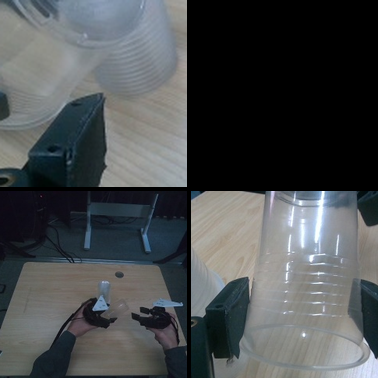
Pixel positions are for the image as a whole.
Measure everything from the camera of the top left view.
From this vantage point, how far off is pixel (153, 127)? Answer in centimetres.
24.0 cm from the camera.
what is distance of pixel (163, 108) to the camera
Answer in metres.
0.248 m, roughly.
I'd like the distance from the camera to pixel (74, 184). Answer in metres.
That's 0.074 m.
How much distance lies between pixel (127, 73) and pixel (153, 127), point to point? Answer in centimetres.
Straight line: 4.4 cm.
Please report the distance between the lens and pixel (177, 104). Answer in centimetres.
Looks like 24.6 cm.
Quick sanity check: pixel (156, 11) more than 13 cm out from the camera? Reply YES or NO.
YES
